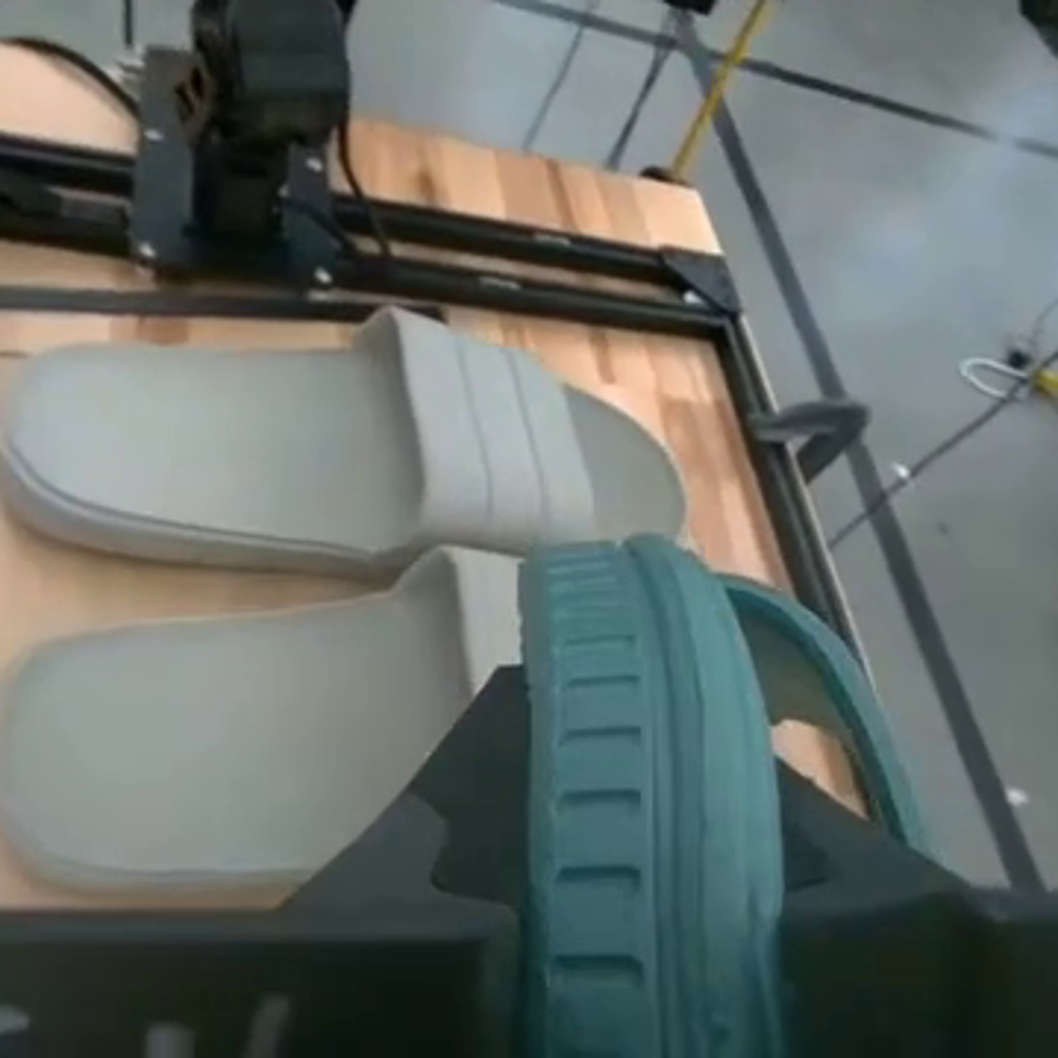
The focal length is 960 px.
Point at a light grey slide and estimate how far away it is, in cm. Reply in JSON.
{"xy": [333, 459], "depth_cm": 35.0}
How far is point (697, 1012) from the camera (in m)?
0.06
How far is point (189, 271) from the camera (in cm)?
58.3
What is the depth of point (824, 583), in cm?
63.5
